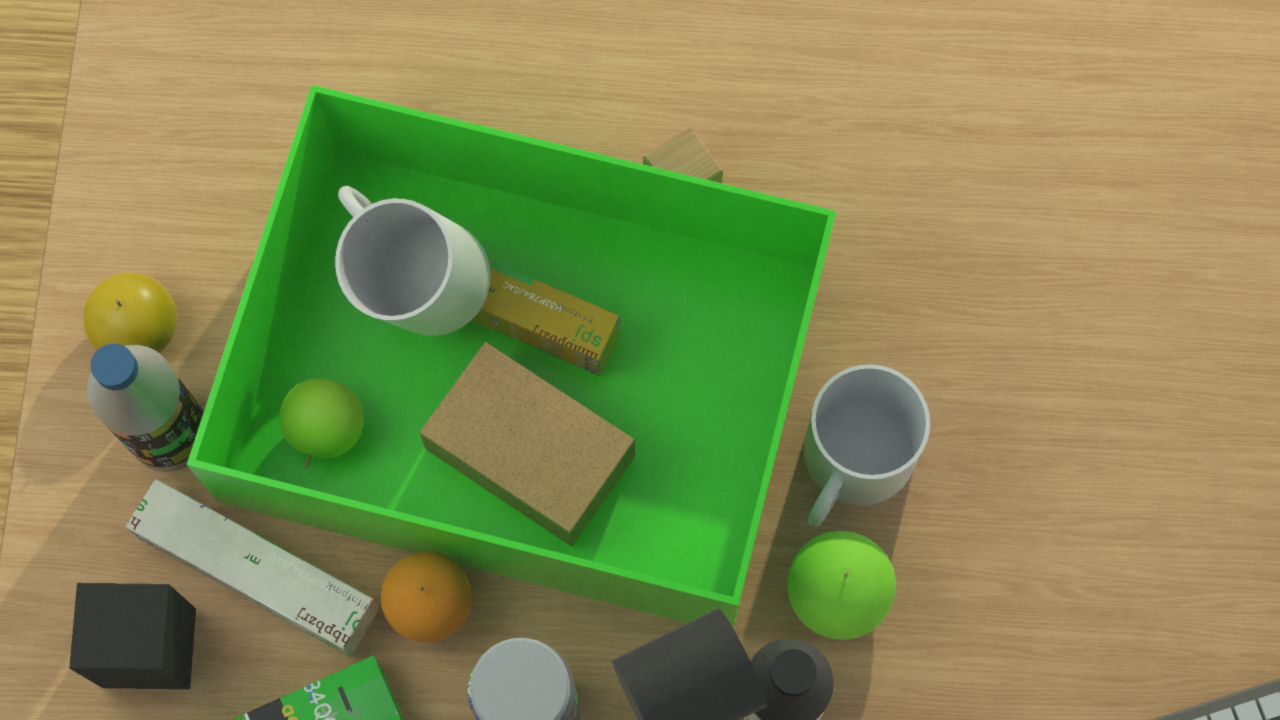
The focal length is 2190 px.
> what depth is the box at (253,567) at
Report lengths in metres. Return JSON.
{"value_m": 1.60}
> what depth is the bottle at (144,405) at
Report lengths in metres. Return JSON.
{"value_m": 1.53}
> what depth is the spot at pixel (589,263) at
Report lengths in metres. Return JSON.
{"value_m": 1.71}
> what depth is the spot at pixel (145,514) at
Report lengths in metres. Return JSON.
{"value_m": 1.61}
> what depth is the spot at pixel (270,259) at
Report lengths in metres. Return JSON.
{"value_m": 1.61}
